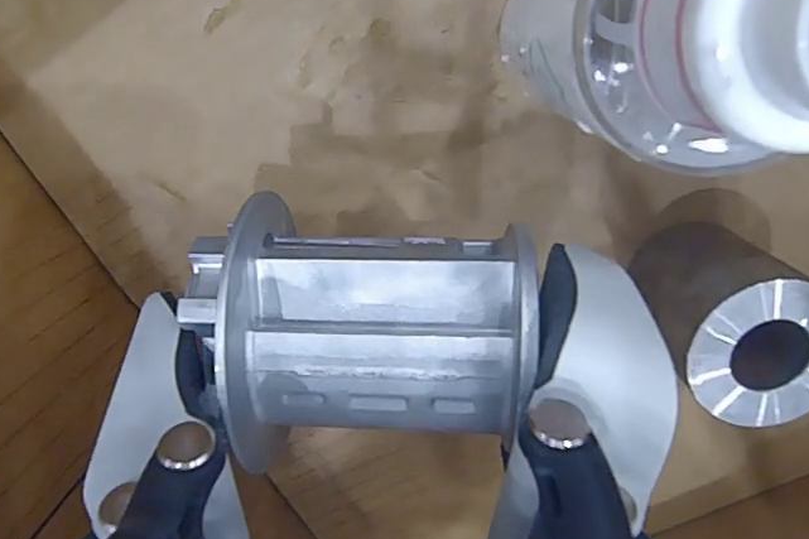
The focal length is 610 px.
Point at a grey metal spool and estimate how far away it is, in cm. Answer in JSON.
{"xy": [385, 303], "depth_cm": 10.5}
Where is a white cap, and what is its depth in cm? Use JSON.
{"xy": [736, 14], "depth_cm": 6.1}
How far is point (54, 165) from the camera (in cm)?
19.0
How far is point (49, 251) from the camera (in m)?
0.184
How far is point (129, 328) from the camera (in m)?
0.200
